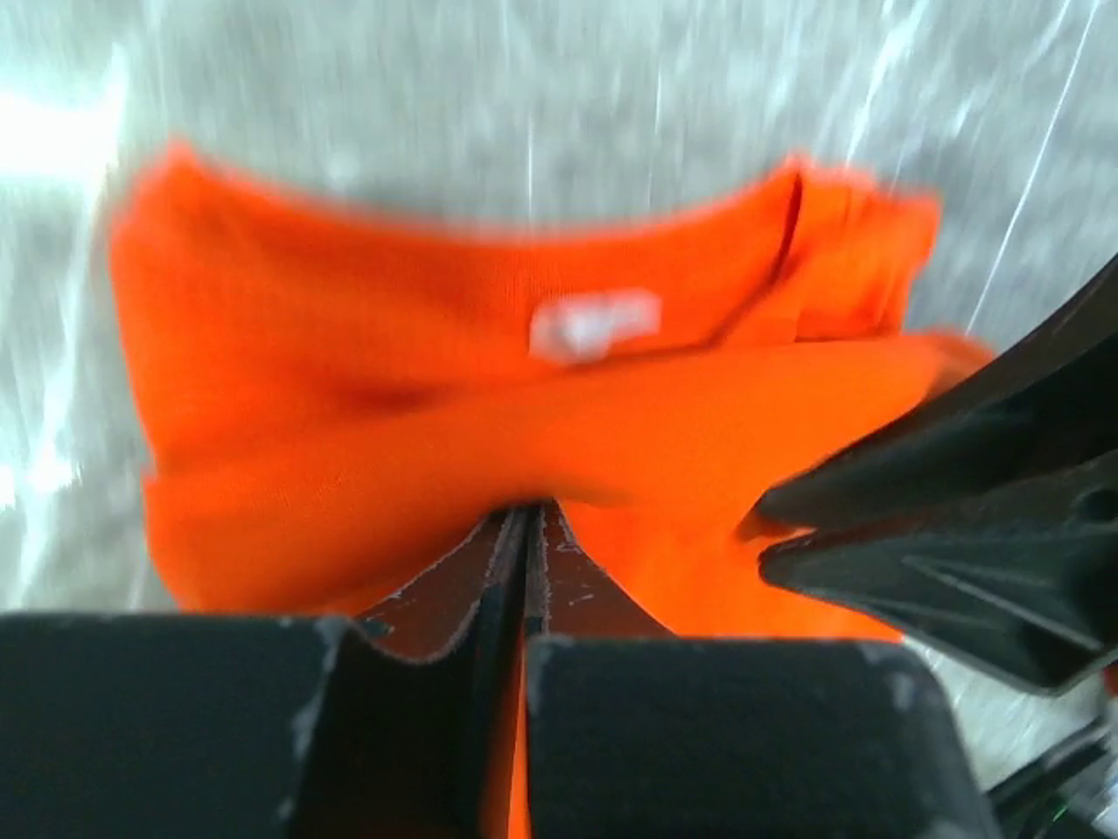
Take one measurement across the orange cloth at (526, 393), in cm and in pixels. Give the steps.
Real size ≈ 19.8 cm
Edges: (132, 385), (920, 401)
Apparent size = √((920 − 132)² + (401 − 385)²) = 788 px
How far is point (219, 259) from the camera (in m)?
0.13
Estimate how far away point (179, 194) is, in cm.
13.0
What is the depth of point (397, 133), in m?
0.15
